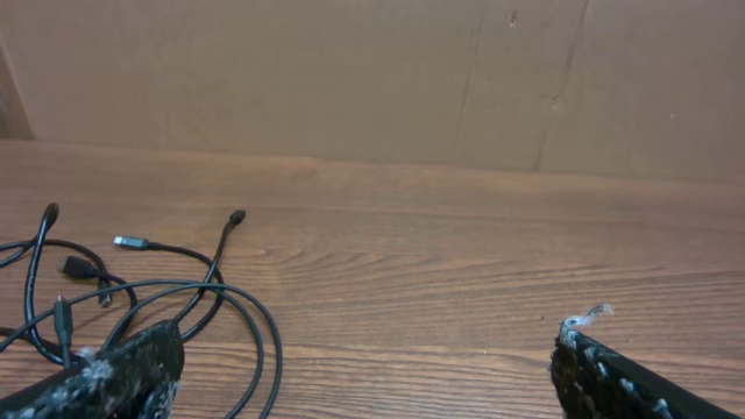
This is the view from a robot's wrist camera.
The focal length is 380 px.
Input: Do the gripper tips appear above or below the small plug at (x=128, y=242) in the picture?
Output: In the picture, the gripper tips are below the small plug at (x=128, y=242).
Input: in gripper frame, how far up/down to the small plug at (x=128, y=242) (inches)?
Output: The up/down offset of the small plug at (x=128, y=242) from the tool axis, in the gripper's frame, is 4.8 inches down.
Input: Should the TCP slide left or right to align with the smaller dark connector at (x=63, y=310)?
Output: Left for the smaller dark connector at (x=63, y=310).
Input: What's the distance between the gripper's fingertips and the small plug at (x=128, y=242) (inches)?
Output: Something like 14.7 inches.
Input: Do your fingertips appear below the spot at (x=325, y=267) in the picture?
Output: Yes.
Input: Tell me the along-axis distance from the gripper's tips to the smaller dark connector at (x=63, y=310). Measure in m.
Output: 0.126 meters forward.
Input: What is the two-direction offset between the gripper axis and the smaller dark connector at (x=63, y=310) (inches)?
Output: Move the gripper 8.2 inches left and 3.9 inches down.
